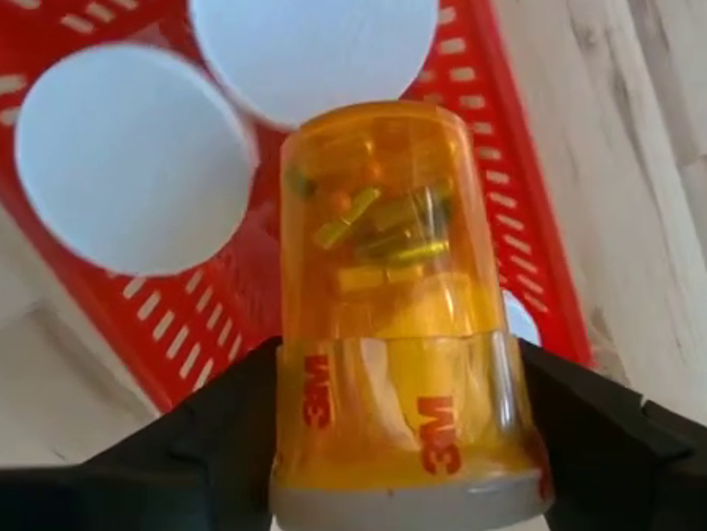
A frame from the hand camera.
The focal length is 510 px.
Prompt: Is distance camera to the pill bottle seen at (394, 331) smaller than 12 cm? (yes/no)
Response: yes

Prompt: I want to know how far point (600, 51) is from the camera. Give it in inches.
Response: 6.6 in from the camera.

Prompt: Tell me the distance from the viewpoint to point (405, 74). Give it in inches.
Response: Roughly 3.9 in from the viewpoint.

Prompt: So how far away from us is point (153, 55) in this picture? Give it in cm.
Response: The depth is 9.2 cm.

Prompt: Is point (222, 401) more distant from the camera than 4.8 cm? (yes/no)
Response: yes

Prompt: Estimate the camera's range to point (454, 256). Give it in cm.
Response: The camera is 8.0 cm from point (454, 256).

